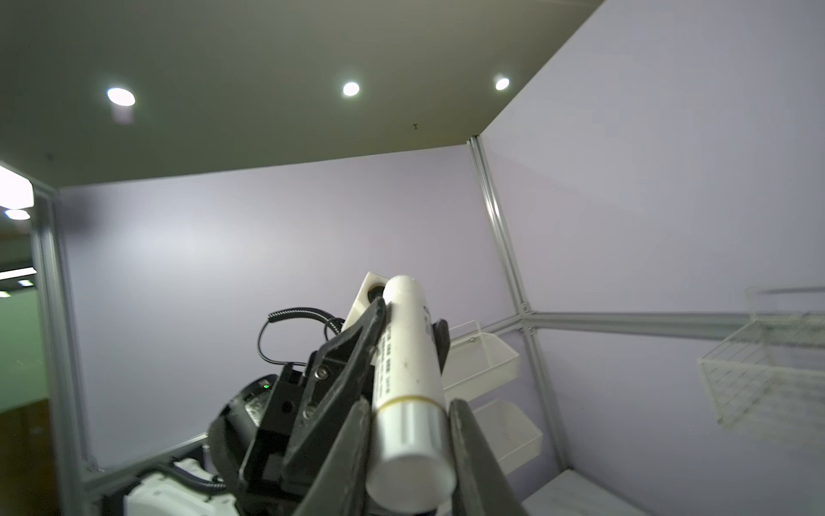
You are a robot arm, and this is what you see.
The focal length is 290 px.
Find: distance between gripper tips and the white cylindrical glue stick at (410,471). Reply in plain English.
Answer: Measured at the fingertips, my distance to the white cylindrical glue stick at (410,471) is 25 mm.
